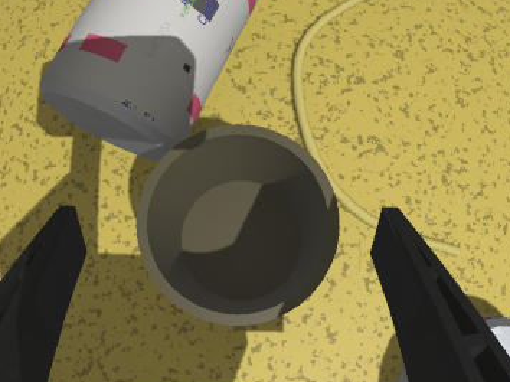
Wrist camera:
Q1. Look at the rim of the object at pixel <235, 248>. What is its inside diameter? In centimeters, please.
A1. 6.3cm

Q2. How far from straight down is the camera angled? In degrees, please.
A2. 12°

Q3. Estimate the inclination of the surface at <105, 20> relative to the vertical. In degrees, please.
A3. 80°

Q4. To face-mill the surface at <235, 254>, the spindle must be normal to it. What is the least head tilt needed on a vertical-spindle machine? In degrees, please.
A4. 0°

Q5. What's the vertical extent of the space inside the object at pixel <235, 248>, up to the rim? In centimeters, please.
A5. 6.3cm

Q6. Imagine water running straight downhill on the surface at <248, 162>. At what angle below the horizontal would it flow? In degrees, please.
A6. 88°

